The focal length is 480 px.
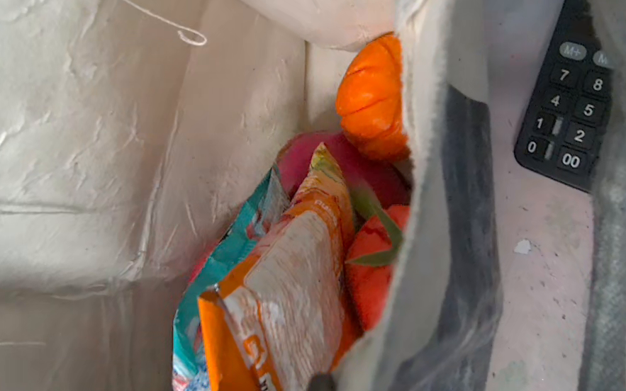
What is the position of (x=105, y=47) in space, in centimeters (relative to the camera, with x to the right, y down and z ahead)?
(-7.7, -5.2, 17.7)

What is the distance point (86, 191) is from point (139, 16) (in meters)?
0.071

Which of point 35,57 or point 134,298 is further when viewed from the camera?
point 134,298

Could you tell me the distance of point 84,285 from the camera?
22.7 cm

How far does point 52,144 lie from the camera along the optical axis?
0.180m

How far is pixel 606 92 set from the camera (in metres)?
0.305

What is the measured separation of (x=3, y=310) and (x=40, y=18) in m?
0.109

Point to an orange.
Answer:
(371, 99)

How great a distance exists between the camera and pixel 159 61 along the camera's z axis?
20.6 centimetres

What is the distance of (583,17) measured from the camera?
1.009 feet

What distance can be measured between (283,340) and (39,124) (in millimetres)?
111

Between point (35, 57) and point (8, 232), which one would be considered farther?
point (8, 232)

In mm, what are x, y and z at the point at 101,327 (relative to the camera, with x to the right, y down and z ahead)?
(-98, 56, 239)

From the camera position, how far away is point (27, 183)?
18.1 cm

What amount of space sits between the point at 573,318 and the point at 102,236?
0.296m

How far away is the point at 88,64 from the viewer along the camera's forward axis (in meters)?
0.174

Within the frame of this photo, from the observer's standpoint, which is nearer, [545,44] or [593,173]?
[593,173]

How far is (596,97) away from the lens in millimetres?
309
